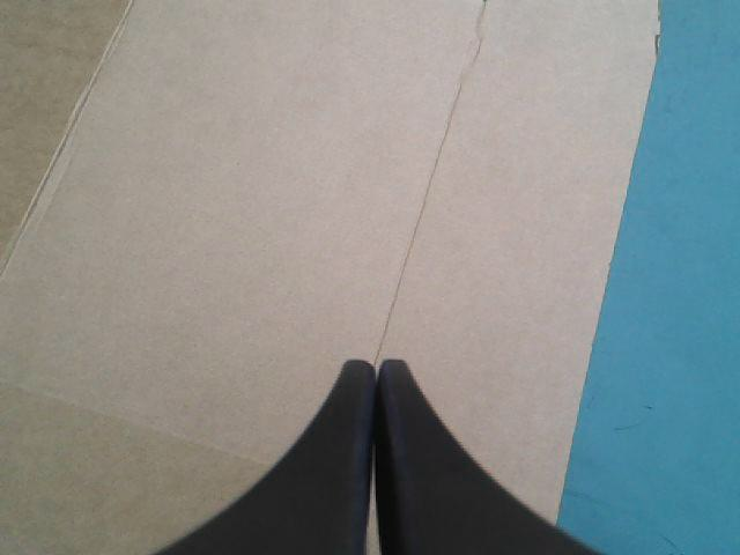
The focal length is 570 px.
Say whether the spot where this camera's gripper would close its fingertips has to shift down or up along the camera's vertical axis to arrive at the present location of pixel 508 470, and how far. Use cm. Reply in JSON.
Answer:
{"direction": "down", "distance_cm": 7.0}

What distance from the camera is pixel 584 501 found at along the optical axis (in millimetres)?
266

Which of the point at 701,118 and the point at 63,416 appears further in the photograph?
the point at 701,118

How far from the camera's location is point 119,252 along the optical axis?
0.952ft

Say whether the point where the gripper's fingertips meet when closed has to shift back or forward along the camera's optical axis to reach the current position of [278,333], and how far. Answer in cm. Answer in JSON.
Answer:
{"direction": "forward", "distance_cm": 15.9}

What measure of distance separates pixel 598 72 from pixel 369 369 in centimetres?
27.2

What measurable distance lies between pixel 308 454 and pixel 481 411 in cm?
20.8

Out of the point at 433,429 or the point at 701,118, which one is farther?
the point at 701,118

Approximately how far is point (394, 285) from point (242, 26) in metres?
0.171

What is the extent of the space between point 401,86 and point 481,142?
5.4 centimetres

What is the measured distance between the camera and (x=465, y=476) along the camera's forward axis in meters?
0.077

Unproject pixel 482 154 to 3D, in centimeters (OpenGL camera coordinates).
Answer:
(6.1, 5.2, -30.8)

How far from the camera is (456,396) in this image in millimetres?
276

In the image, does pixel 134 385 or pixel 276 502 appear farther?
pixel 134 385

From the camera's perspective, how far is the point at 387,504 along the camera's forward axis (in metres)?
0.085

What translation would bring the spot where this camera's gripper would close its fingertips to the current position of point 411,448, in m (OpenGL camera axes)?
(0.005, 0.003, 0.038)

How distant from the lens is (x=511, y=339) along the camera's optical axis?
283mm

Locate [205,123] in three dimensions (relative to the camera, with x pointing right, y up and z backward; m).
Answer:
(-0.088, 0.069, -0.309)

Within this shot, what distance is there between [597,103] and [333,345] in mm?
194

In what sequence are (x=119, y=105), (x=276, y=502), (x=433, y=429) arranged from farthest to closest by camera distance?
(x=119, y=105), (x=433, y=429), (x=276, y=502)

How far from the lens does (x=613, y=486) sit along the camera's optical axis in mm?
267

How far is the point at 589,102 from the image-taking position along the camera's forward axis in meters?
0.316

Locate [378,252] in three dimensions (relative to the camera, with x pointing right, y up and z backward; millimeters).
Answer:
(5, -1, -293)

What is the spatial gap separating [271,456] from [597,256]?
189mm

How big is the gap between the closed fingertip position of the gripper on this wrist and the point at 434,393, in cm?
16.1

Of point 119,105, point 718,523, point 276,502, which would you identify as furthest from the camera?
point 119,105

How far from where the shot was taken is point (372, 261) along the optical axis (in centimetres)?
29.2
